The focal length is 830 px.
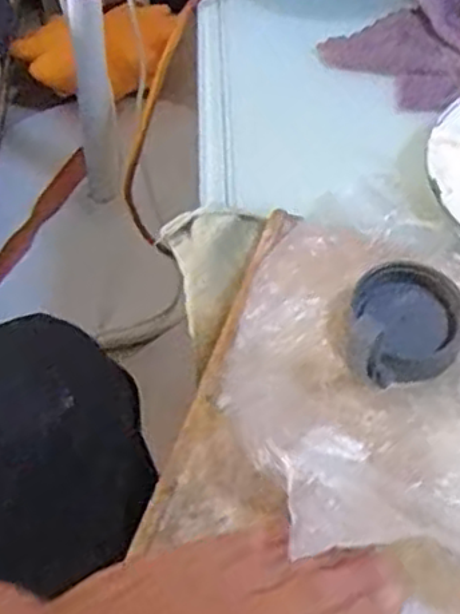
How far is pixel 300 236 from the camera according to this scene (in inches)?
21.46

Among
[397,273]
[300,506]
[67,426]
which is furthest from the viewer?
[397,273]

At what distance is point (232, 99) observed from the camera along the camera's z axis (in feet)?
2.374

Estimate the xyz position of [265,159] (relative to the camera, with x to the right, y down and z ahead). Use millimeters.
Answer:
(30, -126, 696)

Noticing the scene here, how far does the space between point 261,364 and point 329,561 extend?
0.430 feet

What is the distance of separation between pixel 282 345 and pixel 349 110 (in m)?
0.273

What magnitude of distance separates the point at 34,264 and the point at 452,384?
0.793 m

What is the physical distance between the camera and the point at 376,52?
0.723m

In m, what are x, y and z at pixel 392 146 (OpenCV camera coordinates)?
(0.137, -0.135, 0.684)

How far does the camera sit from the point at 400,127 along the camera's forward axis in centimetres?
68.3

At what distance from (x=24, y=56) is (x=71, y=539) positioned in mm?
1011

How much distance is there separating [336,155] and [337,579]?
1.229ft

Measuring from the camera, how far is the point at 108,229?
118.6 cm

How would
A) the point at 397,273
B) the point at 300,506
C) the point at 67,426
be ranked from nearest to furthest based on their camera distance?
1. the point at 300,506
2. the point at 67,426
3. the point at 397,273

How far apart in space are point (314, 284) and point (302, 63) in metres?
0.288

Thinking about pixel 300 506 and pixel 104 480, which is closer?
pixel 300 506

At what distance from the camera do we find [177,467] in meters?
0.495

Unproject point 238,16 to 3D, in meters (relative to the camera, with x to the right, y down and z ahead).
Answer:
(0.008, -0.284, 0.780)

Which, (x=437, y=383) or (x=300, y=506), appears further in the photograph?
(x=437, y=383)

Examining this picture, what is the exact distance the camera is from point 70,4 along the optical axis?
0.947 meters

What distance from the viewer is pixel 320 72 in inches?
28.87

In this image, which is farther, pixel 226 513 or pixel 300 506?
pixel 226 513

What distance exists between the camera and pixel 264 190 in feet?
2.232
